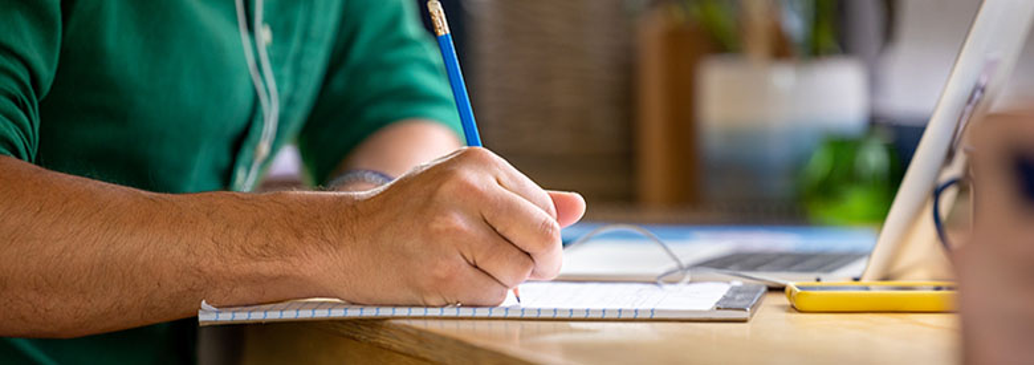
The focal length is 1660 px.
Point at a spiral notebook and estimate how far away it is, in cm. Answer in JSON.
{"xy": [532, 305], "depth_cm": 81.1}
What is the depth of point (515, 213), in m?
0.805
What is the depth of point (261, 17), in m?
1.103
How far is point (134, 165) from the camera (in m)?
1.019
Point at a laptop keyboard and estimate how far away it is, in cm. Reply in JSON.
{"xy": [782, 262], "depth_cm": 105.2}
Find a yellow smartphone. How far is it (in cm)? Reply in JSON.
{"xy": [872, 296], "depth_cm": 80.8}
